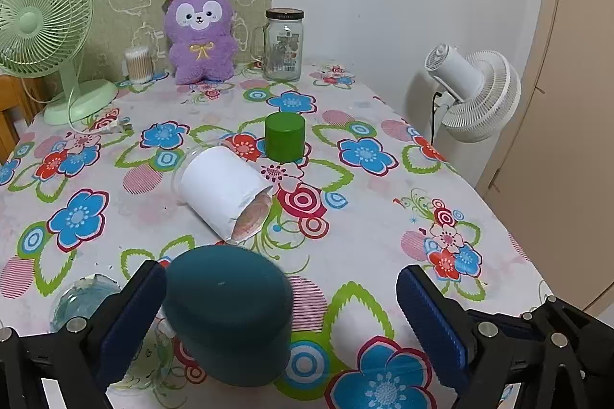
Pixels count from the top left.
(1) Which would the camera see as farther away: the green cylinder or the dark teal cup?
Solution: the green cylinder
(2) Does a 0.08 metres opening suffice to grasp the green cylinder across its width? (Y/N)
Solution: Y
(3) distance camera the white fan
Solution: 0.635 metres
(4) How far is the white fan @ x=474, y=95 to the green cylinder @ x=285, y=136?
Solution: 0.611 metres
